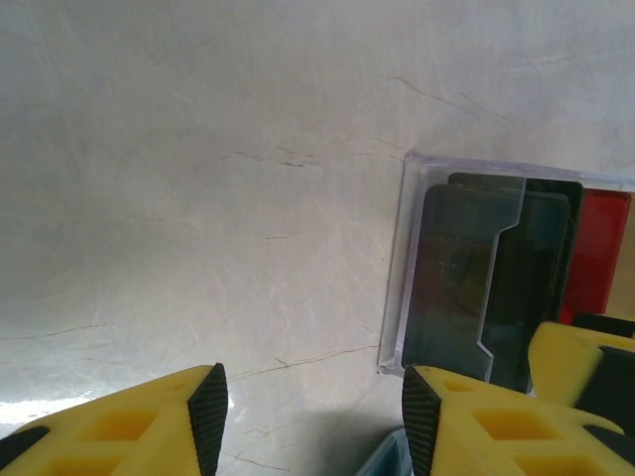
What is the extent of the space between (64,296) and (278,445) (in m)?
0.106

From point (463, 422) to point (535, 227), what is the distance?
11.9cm

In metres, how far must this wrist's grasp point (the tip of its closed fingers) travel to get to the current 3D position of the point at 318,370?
0.079

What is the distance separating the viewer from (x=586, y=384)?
114 mm

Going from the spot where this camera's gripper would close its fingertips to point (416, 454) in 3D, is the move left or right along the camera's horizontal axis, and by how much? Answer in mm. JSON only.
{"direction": "right", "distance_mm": 22}

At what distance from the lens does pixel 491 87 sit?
0.202 metres

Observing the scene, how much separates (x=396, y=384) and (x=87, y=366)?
14.6 cm

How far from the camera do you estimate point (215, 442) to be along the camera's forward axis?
0.085 meters

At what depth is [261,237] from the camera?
0.459 feet

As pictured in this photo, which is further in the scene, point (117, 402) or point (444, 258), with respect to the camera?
point (444, 258)

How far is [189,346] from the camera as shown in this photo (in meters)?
0.132

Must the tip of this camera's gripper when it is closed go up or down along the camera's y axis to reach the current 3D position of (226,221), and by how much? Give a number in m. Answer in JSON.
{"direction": "up", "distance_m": 0.041}

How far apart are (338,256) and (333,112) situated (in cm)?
5.7

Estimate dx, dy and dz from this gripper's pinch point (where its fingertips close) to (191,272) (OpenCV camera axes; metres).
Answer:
(-0.040, -0.024, 0.035)

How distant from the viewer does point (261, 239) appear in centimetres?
14.0

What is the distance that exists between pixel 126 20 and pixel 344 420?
0.587 feet

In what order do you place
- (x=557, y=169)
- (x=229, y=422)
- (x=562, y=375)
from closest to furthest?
(x=562, y=375), (x=229, y=422), (x=557, y=169)

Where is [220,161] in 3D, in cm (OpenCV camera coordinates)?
(-2.9, -2.5, 12.6)

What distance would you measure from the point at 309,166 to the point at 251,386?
0.087 metres

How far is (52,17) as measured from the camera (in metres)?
0.095

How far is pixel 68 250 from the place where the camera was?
0.106 metres

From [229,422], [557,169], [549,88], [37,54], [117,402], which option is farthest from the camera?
[557,169]

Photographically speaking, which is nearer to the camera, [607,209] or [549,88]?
[607,209]

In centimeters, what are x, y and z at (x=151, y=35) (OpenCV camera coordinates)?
(-4.5, -5.7, 10.8)

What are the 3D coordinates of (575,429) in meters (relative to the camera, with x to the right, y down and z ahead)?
(0.042, 0.030, 0.061)

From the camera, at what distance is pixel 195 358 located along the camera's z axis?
0.440ft

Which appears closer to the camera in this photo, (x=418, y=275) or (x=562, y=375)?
(x=562, y=375)
